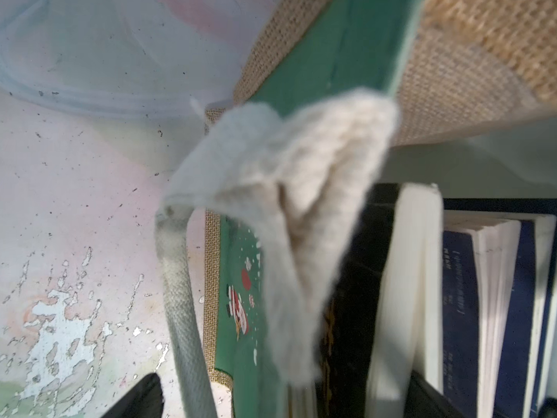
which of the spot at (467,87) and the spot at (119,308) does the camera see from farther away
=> the spot at (119,308)
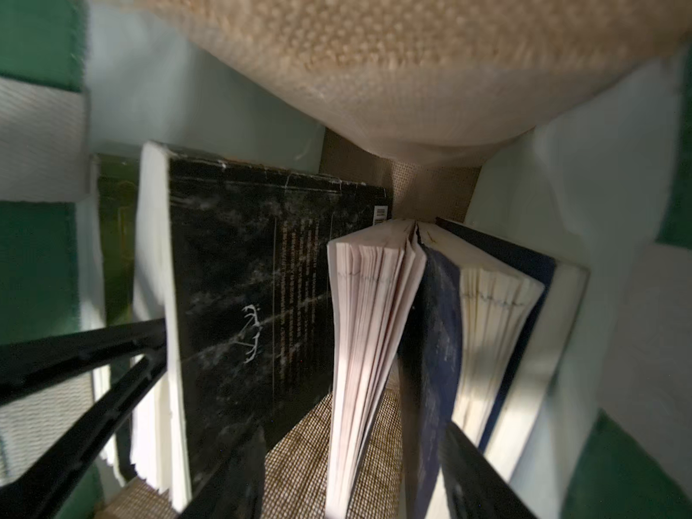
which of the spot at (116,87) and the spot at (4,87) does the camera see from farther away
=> the spot at (116,87)
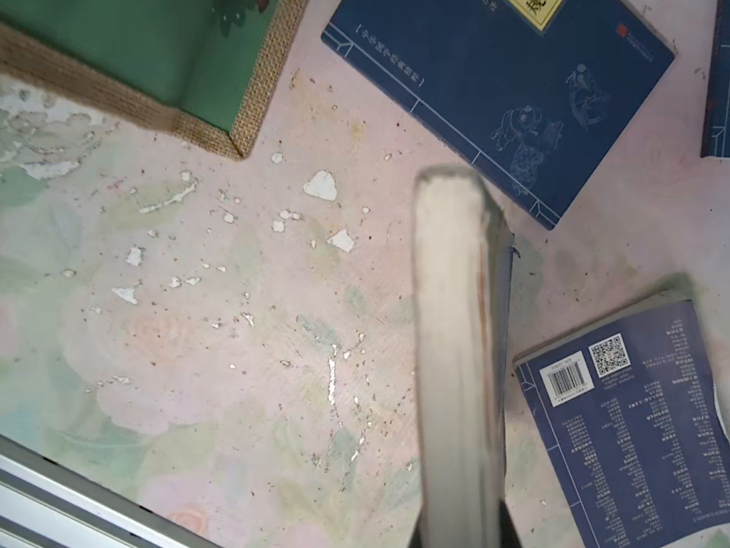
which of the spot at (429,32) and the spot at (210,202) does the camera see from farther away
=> the spot at (210,202)
